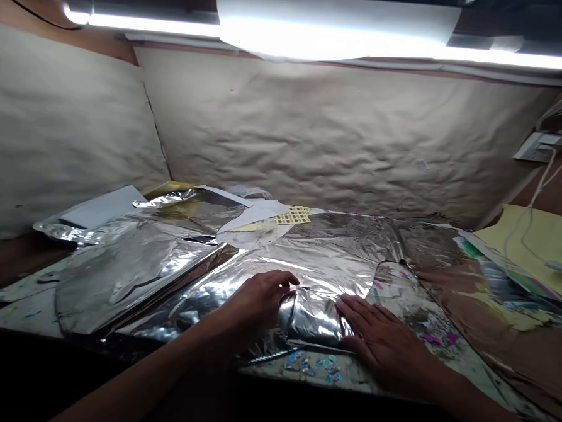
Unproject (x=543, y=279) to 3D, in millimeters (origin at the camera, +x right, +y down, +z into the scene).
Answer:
(654, 228, 410)

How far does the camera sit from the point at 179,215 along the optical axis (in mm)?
688

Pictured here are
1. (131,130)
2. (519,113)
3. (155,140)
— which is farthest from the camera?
(155,140)

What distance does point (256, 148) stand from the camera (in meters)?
0.649

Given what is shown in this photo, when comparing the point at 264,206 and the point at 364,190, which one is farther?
the point at 264,206

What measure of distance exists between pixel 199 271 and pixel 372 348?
1.154 ft

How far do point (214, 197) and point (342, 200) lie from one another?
46.5 centimetres

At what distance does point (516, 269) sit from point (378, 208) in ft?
1.349

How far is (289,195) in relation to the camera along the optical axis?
742mm

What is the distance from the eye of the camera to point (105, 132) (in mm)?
548

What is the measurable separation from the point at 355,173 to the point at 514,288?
1.873 feet

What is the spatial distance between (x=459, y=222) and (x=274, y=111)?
2.660 feet

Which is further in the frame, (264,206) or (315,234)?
(264,206)

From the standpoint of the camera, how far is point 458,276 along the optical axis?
17.47 inches

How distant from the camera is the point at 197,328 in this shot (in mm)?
280

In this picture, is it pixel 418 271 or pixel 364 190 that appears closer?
pixel 418 271

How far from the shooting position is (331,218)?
71.0 centimetres

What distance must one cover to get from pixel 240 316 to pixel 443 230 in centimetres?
73.8

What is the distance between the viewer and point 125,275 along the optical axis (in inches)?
17.08

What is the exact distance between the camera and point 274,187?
2.399ft

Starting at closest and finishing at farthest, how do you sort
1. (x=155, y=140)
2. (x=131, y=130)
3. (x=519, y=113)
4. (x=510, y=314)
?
(x=510, y=314)
(x=519, y=113)
(x=131, y=130)
(x=155, y=140)

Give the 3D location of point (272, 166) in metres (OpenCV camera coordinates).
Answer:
(-0.026, -0.200, 0.680)

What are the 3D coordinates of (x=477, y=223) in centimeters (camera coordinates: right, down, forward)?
(72.5, 6.1, 64.0)
